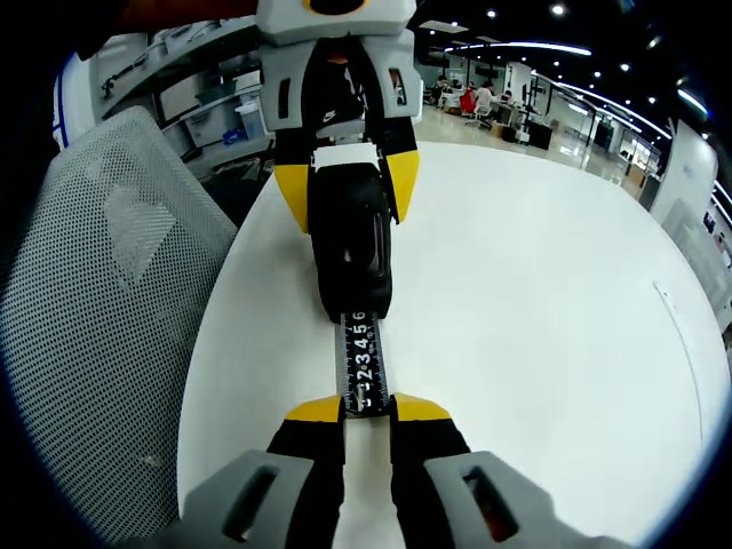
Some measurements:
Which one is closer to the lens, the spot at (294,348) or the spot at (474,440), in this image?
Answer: Looks like the spot at (474,440).
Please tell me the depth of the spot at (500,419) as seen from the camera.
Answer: The camera is 11.1 cm from the spot at (500,419).
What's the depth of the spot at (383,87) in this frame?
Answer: Somewhere near 10.5 cm.
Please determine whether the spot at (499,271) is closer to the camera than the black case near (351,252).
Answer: nope
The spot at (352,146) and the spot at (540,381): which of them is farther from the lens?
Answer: the spot at (352,146)
